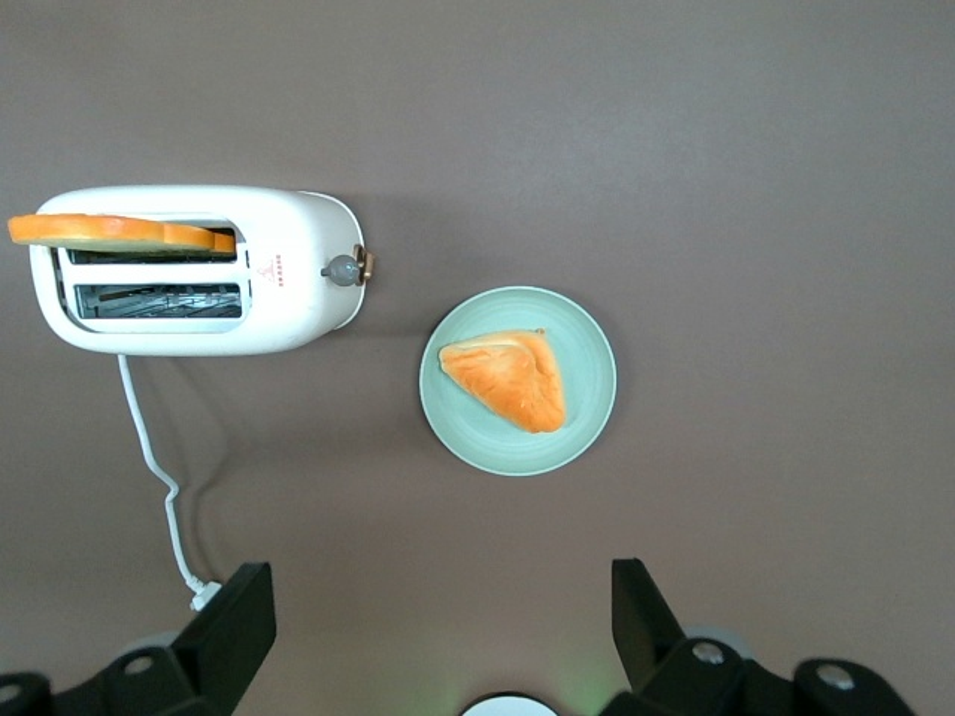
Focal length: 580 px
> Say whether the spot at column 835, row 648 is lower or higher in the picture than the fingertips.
Lower.
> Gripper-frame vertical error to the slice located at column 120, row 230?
108 millimeters up.
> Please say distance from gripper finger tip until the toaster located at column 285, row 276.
326 millimeters.
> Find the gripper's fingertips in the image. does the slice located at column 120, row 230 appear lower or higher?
Higher.
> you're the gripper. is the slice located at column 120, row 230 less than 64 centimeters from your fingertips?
Yes
